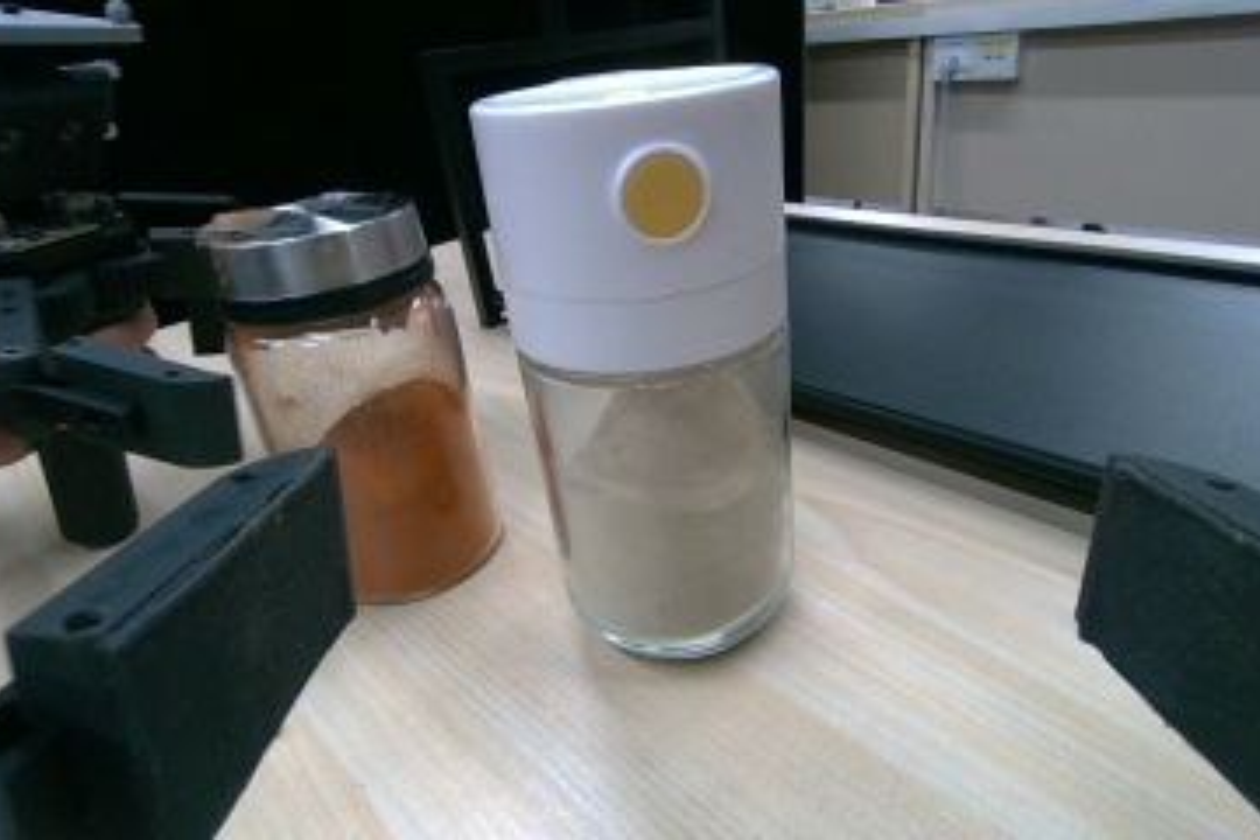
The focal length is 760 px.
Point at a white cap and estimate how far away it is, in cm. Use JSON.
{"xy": [631, 169], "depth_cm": 13.4}
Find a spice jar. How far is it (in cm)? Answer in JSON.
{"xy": [344, 341], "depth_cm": 19.5}
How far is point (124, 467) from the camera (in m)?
0.278
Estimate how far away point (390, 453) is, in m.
0.209
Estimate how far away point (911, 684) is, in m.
0.187
